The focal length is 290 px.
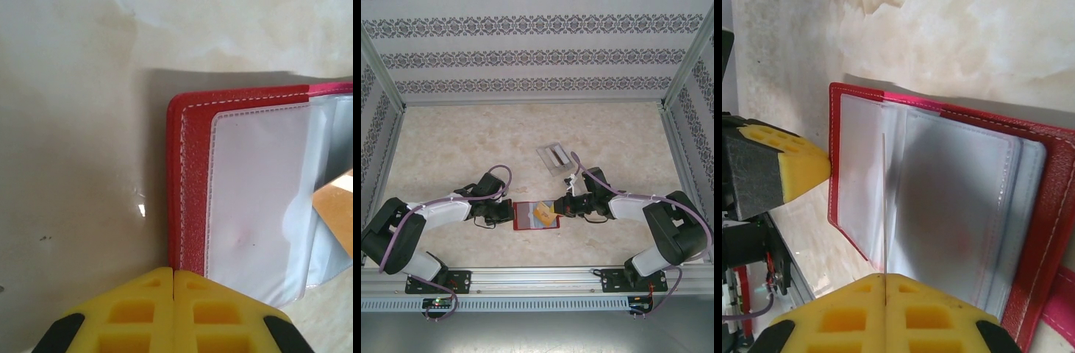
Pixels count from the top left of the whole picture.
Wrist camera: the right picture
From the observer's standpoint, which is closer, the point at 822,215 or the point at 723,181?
the point at 723,181

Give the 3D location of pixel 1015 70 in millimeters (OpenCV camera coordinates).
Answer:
(38, -35, 97)

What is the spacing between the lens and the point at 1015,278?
0.099 metres

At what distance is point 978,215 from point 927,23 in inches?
3.35

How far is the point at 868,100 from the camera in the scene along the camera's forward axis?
6.30 inches

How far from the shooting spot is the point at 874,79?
0.164 meters

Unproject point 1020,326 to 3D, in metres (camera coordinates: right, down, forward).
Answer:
(0.042, 0.052, 0.100)

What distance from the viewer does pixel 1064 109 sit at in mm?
86

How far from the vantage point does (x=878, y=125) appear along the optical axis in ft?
0.506

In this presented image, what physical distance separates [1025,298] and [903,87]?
105mm

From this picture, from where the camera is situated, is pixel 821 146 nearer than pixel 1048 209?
No

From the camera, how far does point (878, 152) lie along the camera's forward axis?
157mm

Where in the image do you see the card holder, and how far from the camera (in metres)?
(1062,191), 0.085 metres

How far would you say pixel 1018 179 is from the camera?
0.093 m

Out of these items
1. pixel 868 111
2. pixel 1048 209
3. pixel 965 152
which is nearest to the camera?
pixel 1048 209

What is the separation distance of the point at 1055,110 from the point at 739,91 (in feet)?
1.963

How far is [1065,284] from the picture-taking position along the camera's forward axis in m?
0.089

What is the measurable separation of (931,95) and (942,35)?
24mm

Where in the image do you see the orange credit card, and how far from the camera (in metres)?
[884,206], 0.159 metres
